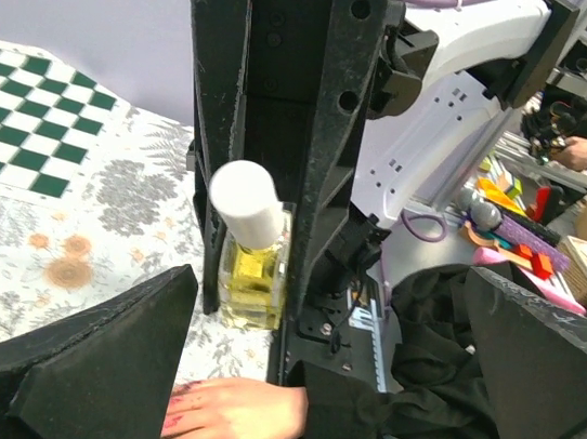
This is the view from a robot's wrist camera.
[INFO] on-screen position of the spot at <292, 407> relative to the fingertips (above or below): below
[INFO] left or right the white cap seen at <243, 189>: left
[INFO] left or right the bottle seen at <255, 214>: left
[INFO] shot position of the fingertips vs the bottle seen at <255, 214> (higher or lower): lower
